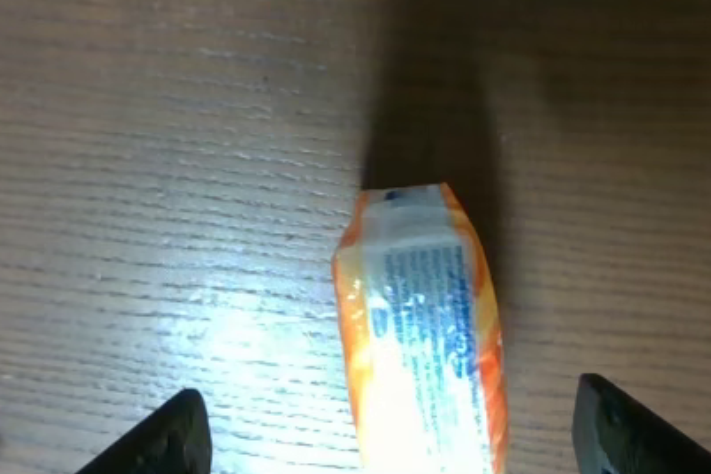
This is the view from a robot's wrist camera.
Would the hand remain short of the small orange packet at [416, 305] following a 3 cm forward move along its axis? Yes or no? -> no
